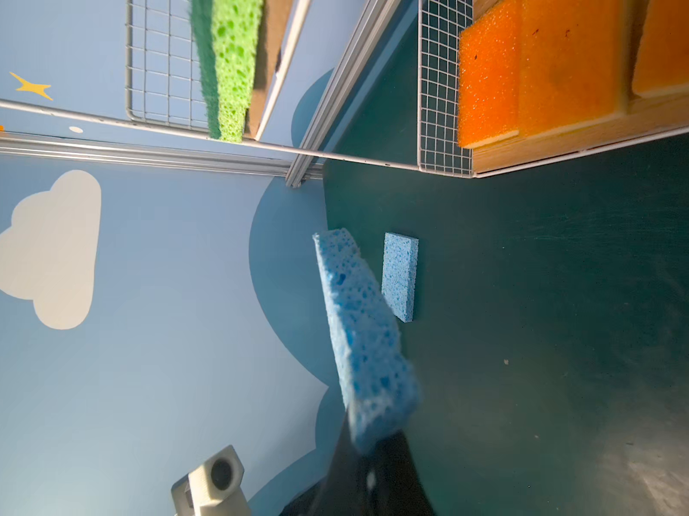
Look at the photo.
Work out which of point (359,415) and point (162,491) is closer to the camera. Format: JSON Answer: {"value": "point (359,415)"}
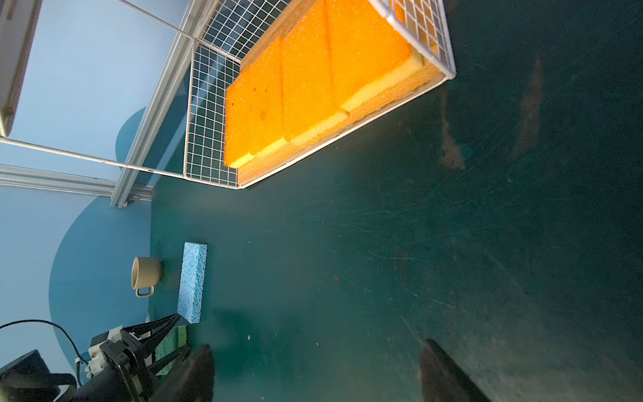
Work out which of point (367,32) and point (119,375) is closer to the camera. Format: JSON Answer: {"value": "point (367,32)"}
